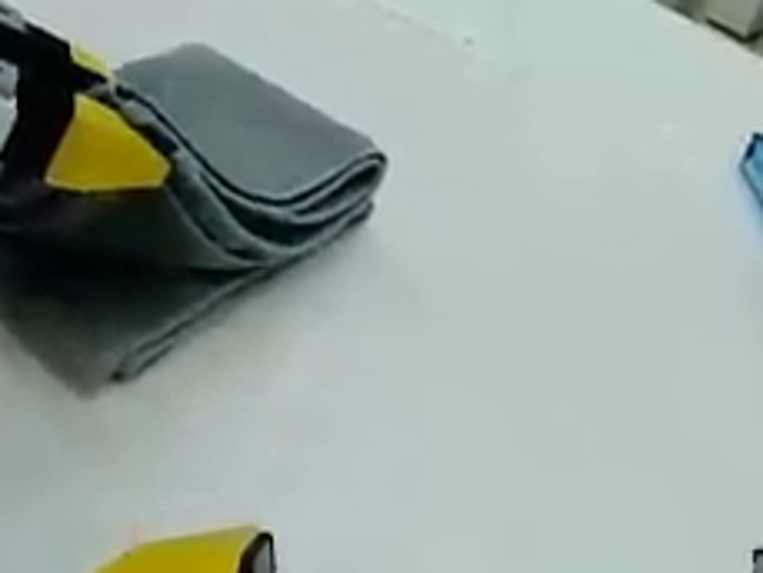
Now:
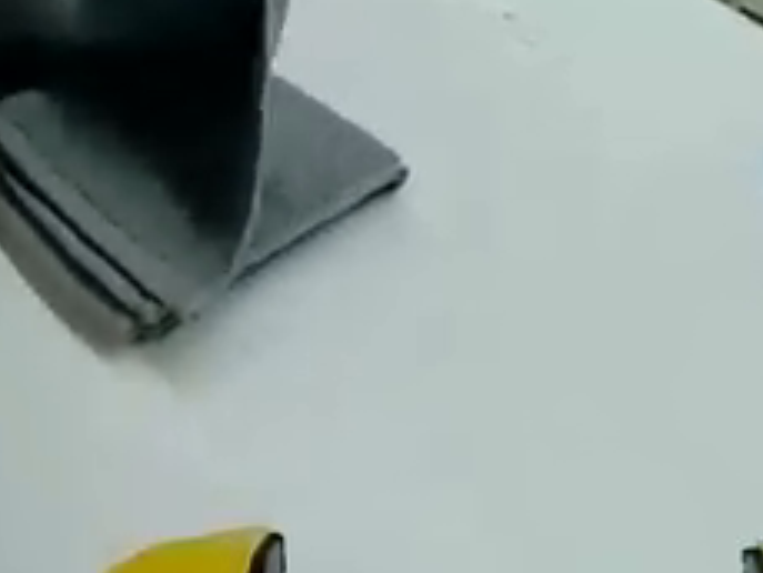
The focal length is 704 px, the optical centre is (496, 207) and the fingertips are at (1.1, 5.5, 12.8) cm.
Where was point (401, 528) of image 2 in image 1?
[389, 541]
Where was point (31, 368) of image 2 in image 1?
[12, 398]
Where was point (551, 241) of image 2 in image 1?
[523, 261]
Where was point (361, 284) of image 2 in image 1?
[338, 309]
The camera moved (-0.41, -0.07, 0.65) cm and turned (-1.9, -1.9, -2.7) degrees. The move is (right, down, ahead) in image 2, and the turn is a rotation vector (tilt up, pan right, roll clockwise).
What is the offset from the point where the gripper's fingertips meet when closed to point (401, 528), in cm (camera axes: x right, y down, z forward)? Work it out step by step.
Match in image 1: (389, 541)
Lens distortion: too large to triangulate
Depth ≈ 22.7 cm
Right of the camera ≈ -3.3 cm
Down from the camera ≈ 11.2 cm
From the fingertips = (right, down, depth) − fingertips = (-3.3, 11.2, 22.7) − (1.1, 5.5, 12.8) = (-4.4, 5.7, 9.9) cm
Between the fingers? no
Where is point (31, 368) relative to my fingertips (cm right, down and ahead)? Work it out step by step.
Match in image 1: (12, 398)
Lens distortion: too large to triangulate
Depth ≈ 21.5 cm
Right of the camera ≈ -17.3 cm
Down from the camera ≈ 6.0 cm
From the fingertips = (right, down, depth) − fingertips = (-17.3, 6.0, 21.5) − (1.1, 5.5, 12.8) = (-18.4, 0.5, 8.7) cm
Between the fingers? no
